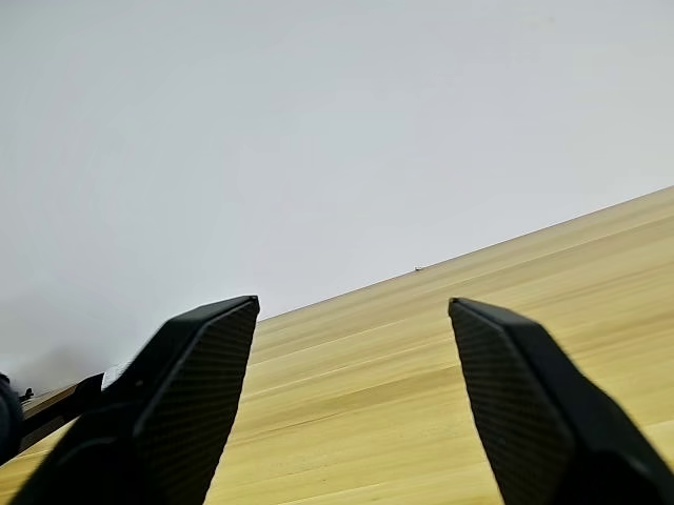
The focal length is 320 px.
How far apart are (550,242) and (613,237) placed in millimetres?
103

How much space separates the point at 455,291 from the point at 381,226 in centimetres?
29.6

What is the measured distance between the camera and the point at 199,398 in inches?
2.63

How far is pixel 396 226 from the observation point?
2.553ft

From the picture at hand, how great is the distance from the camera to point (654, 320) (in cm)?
28.1

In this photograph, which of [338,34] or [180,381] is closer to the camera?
[180,381]

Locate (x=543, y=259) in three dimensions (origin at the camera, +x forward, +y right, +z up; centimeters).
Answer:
(54.9, 34.6, 2.2)

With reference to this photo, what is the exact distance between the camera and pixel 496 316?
7.4 centimetres

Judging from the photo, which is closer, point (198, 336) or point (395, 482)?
point (198, 336)

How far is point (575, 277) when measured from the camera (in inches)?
17.11

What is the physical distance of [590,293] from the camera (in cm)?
37.9

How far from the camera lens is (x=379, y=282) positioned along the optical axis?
2.681 feet

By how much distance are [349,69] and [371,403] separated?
0.662 metres

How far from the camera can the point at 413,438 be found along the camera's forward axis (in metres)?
0.251

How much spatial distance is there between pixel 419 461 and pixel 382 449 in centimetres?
3.3

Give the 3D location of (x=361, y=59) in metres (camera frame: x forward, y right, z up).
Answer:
(0.664, 0.040, 0.442)

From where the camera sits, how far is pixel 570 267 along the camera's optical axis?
1.553 ft

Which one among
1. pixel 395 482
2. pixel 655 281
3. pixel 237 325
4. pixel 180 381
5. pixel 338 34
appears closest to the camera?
pixel 180 381

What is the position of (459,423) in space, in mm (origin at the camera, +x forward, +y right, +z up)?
(250, 92, -119)

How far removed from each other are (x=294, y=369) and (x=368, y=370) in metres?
0.134

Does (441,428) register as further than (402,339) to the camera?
No

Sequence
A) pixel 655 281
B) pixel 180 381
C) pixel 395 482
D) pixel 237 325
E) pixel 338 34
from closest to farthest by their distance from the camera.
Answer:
1. pixel 180 381
2. pixel 237 325
3. pixel 395 482
4. pixel 655 281
5. pixel 338 34

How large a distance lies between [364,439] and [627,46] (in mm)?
856
